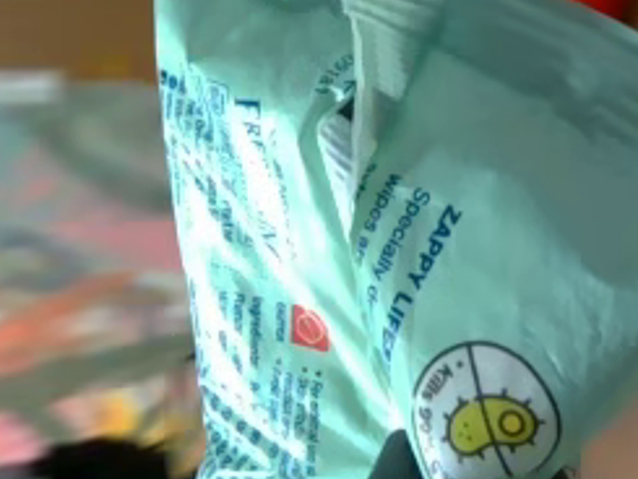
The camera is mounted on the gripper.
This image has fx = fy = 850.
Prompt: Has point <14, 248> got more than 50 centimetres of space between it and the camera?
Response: Yes

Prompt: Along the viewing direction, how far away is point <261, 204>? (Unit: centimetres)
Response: 10.9 centimetres

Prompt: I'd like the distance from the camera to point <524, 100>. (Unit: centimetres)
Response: 8.3 centimetres

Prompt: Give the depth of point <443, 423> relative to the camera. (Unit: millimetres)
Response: 72 millimetres

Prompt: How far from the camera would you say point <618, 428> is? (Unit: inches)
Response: 10.8 inches

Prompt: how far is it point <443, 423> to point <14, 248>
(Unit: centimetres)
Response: 103.2 centimetres

